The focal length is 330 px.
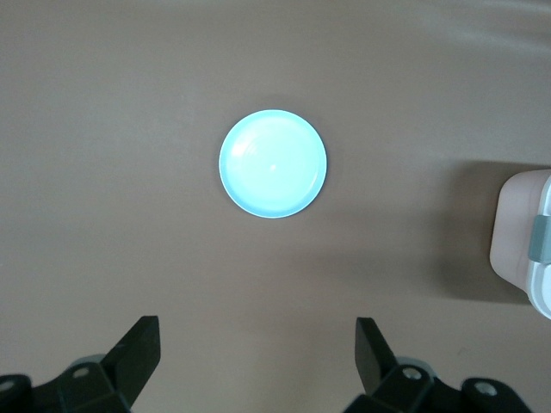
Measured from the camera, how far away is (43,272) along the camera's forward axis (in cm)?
62.1

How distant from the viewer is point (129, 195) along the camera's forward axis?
60.3cm

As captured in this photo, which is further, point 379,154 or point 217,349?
point 217,349

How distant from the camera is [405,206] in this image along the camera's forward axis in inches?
23.71

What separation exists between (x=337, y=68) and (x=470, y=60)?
231 mm

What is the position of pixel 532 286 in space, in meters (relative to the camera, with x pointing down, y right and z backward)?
(0.107, 0.358, -0.465)

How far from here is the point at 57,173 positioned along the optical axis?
599 mm

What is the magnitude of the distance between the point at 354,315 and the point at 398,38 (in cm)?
50.1

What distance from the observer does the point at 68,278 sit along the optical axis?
622mm

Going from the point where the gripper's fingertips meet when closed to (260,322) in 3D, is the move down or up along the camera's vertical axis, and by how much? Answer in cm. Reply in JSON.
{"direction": "down", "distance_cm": 15.0}

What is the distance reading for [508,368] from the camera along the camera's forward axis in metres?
0.637

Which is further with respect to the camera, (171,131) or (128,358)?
(171,131)

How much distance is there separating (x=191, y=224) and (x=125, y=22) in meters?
0.365

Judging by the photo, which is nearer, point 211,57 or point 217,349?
point 211,57

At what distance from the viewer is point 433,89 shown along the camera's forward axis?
57.7 centimetres

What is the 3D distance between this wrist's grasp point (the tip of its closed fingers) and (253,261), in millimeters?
453

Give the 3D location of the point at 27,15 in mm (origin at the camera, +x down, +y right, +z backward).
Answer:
(-333, -429, -568)

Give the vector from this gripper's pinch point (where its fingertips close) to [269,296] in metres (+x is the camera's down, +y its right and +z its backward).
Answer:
(0.099, -0.007, -0.459)

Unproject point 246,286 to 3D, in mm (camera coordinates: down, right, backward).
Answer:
(141, -59, -621)

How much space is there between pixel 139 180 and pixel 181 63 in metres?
0.219

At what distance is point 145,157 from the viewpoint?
0.594 m

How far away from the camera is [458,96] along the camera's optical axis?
57.8 cm

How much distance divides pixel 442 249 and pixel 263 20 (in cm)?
51.7

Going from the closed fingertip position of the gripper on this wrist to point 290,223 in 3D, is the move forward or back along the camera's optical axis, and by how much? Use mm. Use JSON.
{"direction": "forward", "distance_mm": 443}

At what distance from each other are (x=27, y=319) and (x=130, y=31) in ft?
1.863
